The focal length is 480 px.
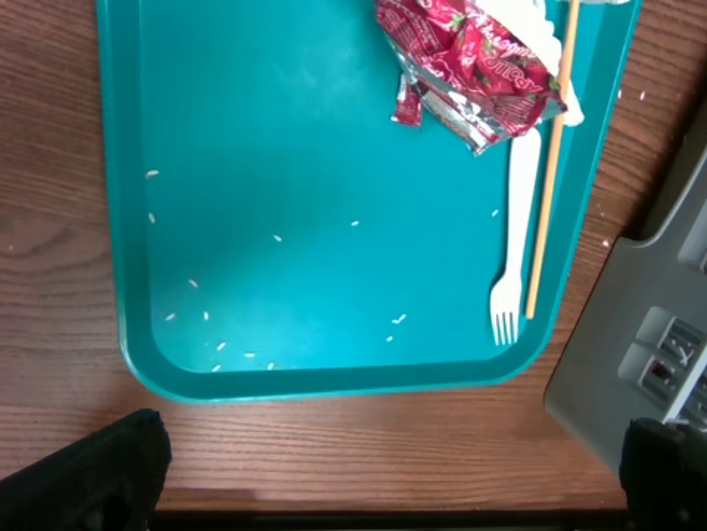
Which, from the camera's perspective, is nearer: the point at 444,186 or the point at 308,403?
the point at 444,186

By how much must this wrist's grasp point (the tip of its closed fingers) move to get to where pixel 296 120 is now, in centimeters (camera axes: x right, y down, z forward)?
(-4.0, -11.8, 18.6)

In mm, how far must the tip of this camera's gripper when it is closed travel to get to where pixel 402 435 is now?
319

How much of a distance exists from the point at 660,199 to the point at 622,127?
72 millimetres

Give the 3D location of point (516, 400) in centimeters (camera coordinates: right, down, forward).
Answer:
(14.3, 11.9, 40.8)

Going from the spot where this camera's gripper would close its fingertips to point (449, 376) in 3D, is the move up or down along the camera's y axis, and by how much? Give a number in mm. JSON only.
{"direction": "down", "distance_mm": 52}

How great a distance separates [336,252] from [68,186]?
15.4 centimetres

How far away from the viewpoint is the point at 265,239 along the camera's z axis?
0.303m

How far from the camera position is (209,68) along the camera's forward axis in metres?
0.263

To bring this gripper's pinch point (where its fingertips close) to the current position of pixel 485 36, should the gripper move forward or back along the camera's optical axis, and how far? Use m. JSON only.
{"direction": "forward", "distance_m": 0.146}

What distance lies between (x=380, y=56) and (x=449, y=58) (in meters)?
0.057

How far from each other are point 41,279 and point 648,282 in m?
0.406

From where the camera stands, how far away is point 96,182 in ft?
0.902

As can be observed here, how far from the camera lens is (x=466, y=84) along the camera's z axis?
23.8 centimetres

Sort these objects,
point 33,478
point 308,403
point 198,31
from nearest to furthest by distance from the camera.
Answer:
1. point 33,478
2. point 198,31
3. point 308,403

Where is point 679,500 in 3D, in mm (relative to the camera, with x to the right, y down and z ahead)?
(53, 39, 73)

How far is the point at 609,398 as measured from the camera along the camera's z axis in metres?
0.363

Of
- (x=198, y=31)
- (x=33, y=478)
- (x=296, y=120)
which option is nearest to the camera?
(x=33, y=478)

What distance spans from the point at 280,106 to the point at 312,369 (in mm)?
177

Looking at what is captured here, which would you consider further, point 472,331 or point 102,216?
point 472,331

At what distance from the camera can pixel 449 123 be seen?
28.6 cm

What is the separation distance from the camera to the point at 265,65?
0.878 ft

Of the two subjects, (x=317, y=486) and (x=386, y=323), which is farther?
(x=317, y=486)

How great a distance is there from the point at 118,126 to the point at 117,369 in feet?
0.505

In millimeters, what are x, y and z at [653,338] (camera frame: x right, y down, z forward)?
(226, 55, 340)

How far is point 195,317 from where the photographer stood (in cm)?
31.1

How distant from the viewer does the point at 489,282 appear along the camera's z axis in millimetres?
349
